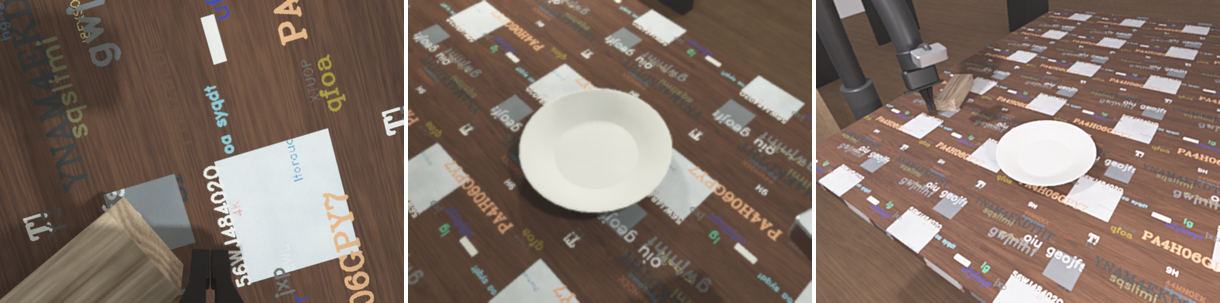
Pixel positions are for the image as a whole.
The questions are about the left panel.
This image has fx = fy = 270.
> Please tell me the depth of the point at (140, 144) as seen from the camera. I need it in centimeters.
15.5 cm.
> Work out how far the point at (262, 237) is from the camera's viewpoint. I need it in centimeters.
The depth is 16.1 cm.
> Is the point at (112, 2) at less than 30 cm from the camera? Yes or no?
yes
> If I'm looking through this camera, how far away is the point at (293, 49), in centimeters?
Close to 15.2 cm.
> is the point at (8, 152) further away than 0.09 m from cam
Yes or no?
yes
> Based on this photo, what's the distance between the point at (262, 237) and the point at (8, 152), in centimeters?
~15.7 cm
